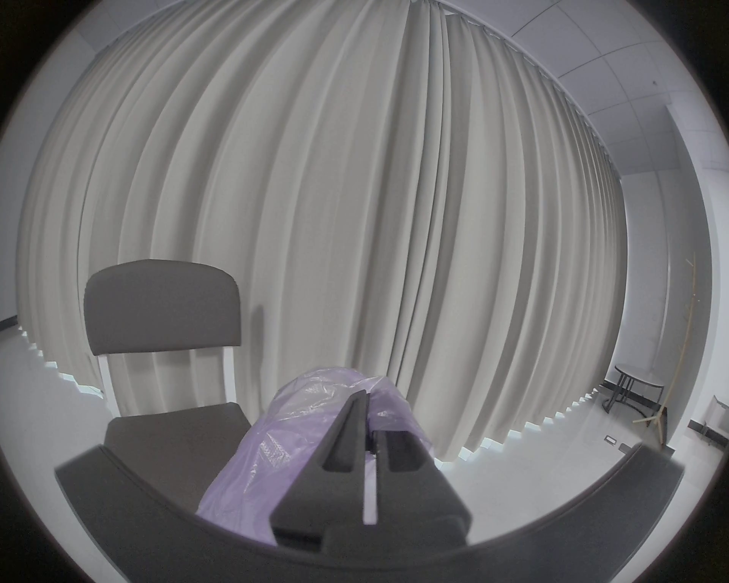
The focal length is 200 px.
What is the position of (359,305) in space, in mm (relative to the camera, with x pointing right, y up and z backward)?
(-18, -38, -592)

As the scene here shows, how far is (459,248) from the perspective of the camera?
2.087 feet

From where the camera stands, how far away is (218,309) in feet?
1.363

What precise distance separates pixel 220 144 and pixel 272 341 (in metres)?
0.668

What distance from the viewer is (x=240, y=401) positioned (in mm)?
589

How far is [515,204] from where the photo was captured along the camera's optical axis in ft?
2.093

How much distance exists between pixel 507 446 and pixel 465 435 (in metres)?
0.472

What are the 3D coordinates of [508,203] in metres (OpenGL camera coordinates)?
(0.586, 0.368, -0.652)

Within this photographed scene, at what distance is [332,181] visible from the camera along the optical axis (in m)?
0.555

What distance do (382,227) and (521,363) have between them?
97.5 cm

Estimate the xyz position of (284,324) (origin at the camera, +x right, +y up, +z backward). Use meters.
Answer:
(-0.228, -0.088, -0.528)

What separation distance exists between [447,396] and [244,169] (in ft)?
3.707

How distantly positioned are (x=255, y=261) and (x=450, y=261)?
655mm

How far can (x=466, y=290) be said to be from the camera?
67.1 cm

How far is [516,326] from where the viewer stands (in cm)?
72.9

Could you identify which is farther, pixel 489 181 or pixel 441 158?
pixel 489 181

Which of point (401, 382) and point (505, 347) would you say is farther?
point (505, 347)

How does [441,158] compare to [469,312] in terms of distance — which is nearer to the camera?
[441,158]

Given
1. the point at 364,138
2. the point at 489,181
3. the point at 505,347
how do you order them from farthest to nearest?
1. the point at 505,347
2. the point at 489,181
3. the point at 364,138

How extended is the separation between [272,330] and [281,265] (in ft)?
0.606

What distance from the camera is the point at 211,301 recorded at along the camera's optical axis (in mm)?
402

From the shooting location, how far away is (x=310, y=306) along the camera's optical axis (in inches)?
22.45

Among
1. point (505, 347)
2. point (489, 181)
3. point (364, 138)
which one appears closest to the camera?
point (364, 138)
